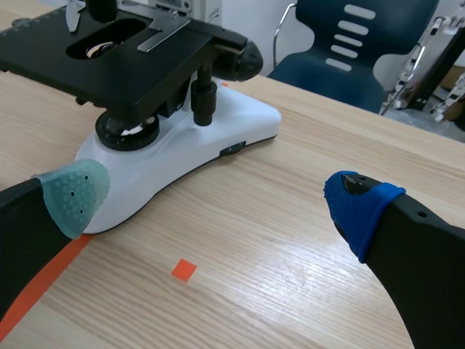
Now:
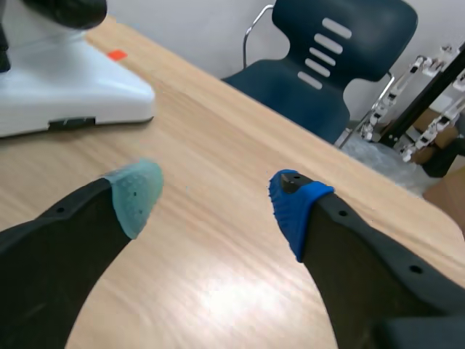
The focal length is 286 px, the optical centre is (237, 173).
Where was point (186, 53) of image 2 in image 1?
hidden
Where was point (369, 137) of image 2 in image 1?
[398, 105]
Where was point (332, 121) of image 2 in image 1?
[369, 99]
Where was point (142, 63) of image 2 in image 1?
[240, 88]
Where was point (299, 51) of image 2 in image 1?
[325, 39]
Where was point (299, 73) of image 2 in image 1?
[327, 60]
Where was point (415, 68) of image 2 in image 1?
[435, 30]
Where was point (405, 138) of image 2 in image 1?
[434, 99]
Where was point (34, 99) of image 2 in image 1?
[216, 137]
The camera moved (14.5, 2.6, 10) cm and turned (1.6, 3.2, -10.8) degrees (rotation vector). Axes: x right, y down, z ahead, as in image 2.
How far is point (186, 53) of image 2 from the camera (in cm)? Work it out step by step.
In image 1: hidden, so can't triangulate
Depth ≈ 118.1 cm
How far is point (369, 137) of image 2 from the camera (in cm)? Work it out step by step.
In image 1: (398, 105)
Lens distortion: small
With the camera's turn undone = (398, 105) rotated by (-1.6, -3.2, 10.8) degrees = (386, 144)
Shift in x = 386 - 369 = 17 px
Pixels from centre = 386 - 237 = 149 px
Depth = (focal length * move right - pixels from centre * move ahead) / shift = (286 * 14.5 - 149 * 10) / 17 = (4147 - 1490) / 17 = 2657 / 17 = 156.3 cm
